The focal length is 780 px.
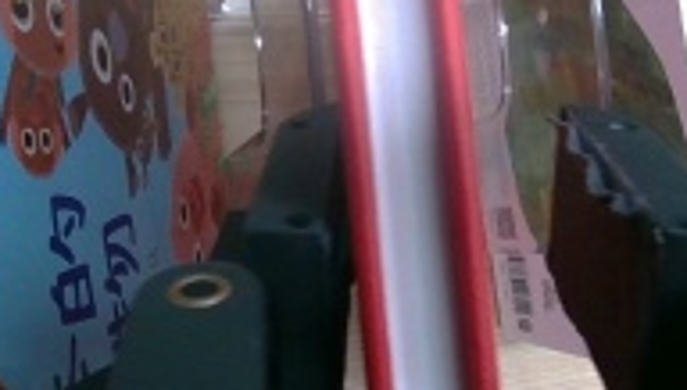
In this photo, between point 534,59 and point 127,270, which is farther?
point 534,59

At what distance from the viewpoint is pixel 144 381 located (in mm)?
63

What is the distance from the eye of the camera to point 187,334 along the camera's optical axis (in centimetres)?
6.8

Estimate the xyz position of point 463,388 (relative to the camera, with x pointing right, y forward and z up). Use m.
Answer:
(0.013, 0.084, -0.021)

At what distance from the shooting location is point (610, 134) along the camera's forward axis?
0.101 m

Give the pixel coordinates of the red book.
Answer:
[409,87]

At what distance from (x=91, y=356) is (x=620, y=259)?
0.105 meters

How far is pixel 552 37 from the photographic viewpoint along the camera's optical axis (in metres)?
0.237

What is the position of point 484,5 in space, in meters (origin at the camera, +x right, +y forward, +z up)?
(0.052, 0.278, 0.069)

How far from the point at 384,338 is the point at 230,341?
0.021 meters

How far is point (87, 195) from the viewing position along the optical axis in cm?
15.5

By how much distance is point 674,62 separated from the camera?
204 millimetres

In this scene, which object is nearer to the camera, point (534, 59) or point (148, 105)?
point (148, 105)

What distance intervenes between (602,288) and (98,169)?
10.9cm

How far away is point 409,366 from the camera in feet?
0.273

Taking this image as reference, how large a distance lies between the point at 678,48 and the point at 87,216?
15.3 cm

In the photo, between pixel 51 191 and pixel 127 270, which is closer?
pixel 51 191

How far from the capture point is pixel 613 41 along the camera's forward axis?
0.218 meters
